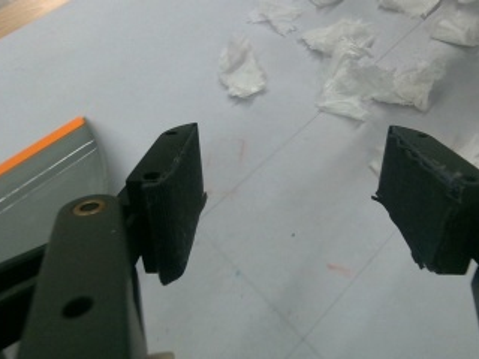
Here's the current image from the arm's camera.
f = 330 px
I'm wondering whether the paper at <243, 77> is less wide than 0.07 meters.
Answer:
yep
